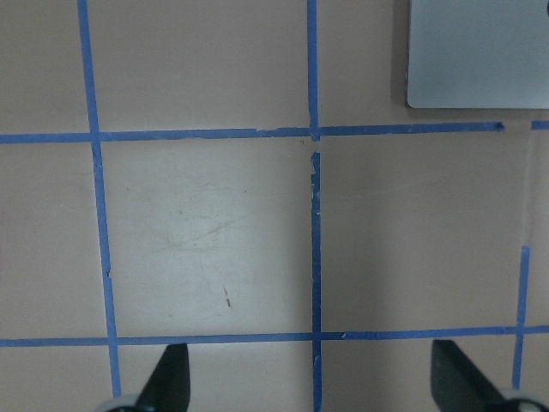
From the lens, point x=194, y=142 is about 17.2 inches away.
The estimated distance from point x=206, y=208 to point x=319, y=264 is 5.7 inches.
As the crow flies, point x=536, y=14 to point x=194, y=142 is 15.1 inches.
From where the picture was taken, point x=243, y=75 is about 16.7 inches away.
Seen from the camera, point x=249, y=31 lies at a depth of 16.4 inches.
From the lens, point x=319, y=264 is about 18.0 inches away.
Point x=106, y=69 lies at roughly 16.7 inches from the camera.
